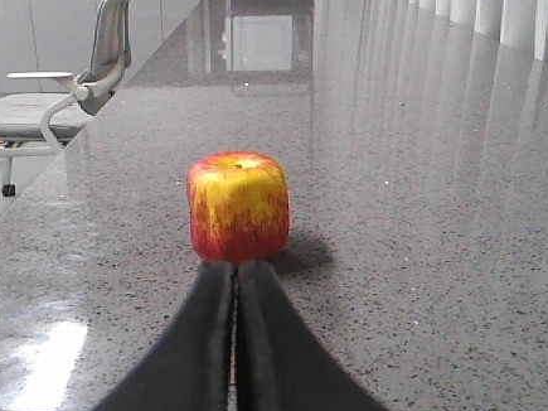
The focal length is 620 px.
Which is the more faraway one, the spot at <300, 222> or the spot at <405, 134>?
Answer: the spot at <405, 134>
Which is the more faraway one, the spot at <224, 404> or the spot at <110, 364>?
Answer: the spot at <110, 364>
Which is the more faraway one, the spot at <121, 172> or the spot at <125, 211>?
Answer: the spot at <121, 172>
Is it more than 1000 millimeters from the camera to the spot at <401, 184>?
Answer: no
